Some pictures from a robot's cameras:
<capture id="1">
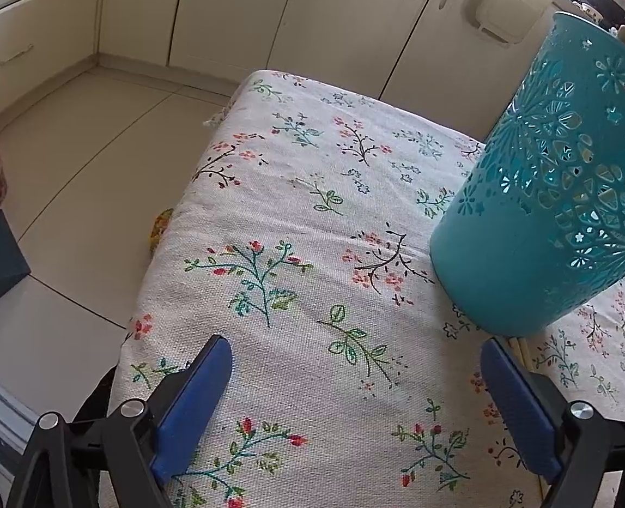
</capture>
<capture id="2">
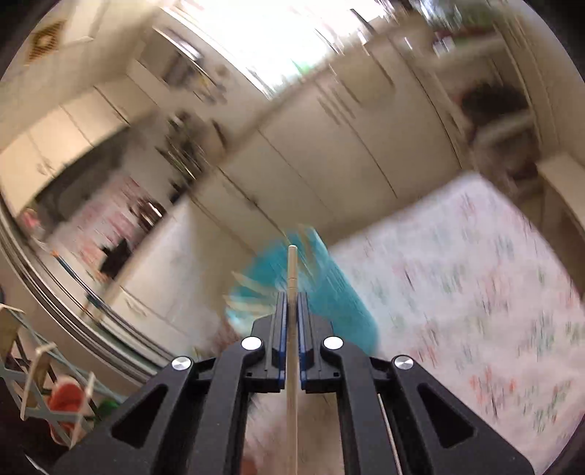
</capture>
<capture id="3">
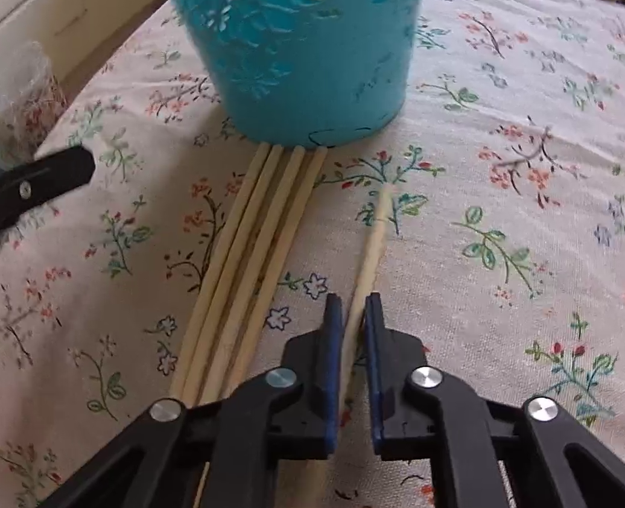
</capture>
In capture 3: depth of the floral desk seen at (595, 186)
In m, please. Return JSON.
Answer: {"result_m": 0.142}
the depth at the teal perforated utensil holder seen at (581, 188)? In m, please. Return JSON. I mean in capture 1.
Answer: {"result_m": 0.101}
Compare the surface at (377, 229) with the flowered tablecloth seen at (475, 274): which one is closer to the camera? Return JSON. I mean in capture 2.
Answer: {"result": "flowered tablecloth seen at (475, 274)"}
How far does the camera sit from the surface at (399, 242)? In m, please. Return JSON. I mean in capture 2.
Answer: {"result_m": 0.368}
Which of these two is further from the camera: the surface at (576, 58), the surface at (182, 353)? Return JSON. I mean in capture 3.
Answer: {"result": "surface at (576, 58)"}
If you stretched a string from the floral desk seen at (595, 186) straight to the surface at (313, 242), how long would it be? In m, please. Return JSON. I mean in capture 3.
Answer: {"result_m": 0.142}
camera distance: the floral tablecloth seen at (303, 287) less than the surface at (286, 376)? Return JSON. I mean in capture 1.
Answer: {"result": false}
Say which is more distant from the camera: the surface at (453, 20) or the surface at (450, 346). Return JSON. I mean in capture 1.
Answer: {"result": "surface at (453, 20)"}
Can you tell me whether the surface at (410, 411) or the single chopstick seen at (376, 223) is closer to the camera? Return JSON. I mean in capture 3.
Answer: {"result": "surface at (410, 411)"}
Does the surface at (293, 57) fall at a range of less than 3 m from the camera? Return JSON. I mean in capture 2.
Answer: {"result": true}
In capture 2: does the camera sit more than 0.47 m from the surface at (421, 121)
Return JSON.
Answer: {"result": true}
